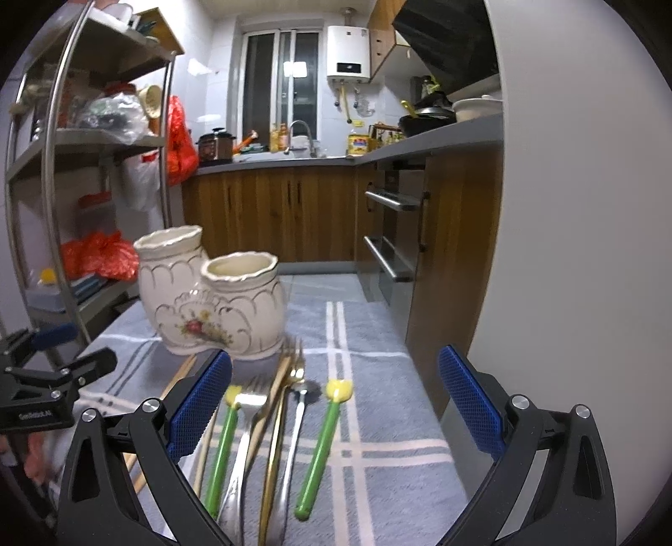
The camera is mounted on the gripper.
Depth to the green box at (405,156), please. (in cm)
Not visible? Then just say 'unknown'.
unknown
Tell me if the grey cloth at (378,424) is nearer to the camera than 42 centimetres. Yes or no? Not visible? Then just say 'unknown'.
yes
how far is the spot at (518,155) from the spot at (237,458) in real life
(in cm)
31.2 centimetres
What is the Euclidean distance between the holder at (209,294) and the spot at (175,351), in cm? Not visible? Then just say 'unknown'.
9.8 centimetres
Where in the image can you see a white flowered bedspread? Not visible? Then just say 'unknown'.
unknown
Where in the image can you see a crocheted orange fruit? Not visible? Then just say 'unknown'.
unknown
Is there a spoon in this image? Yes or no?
yes
